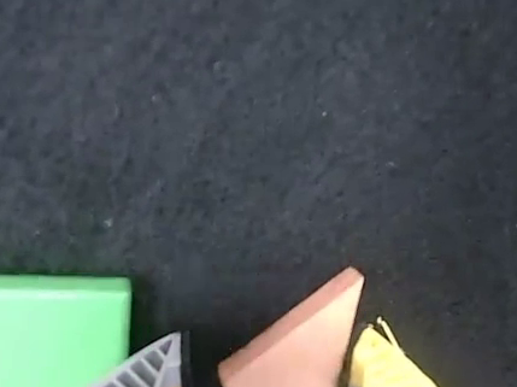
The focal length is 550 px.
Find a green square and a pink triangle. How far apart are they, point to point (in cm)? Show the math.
Green square: at (27, 362), depth ≈ 10.8 cm
Pink triangle: at (294, 362), depth ≈ 11.5 cm
Gap across the image ≈ 5.4 cm
Depth gap = 11.5 - 10.8 = 0.7 cm
Distance = sqrt(gap across the image^2 + depth gap^2) = sqrt(5.4^2 + 0.7^2) = 5.4 cm
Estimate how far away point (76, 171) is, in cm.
10.5
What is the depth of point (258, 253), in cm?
11.3
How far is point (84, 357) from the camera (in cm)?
10.9
